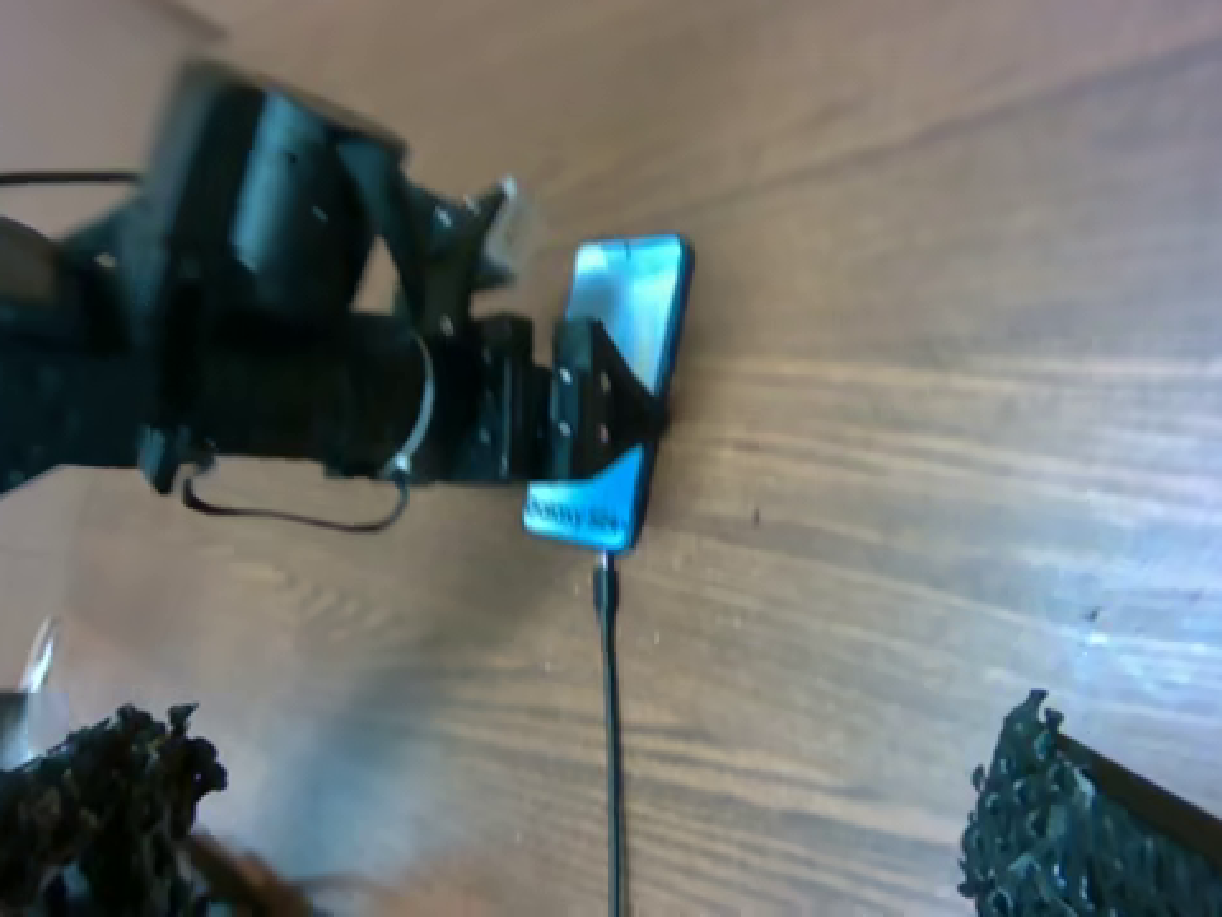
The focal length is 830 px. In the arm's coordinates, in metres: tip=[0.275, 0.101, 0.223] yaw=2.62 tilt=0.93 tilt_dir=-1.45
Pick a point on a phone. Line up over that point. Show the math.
Phone: pixel (630, 289)
Spot straight below the gripper: (1042, 711)
Gap right in the image ≈ -0.164 m
Gap up in the image ≈ 0.203 m
Image right, in the arm's axes = (cos(yaw), sin(yaw)) = (cos(2.62), sin(2.62)) = (-0.867, 0.498)
Image up, in the arm's axes = (-sin(yaw), cos(yaw)) = (-0.498, -0.867)
Move = gap right × image right + gap up × image up = -0.164 × (-0.867, 0.498) + 0.203 × (-0.498, -0.867) = (0.041, -0.258) m
Target = tip + move = (0.275, 0.101) + (0.041, -0.258) = (0.316, -0.157) m
Distance to move = √(0.041² + (-0.258)²) = 0.261 m
Lined up before moving (within 0.02 m)? 0.261 ≥ 0.02, so no
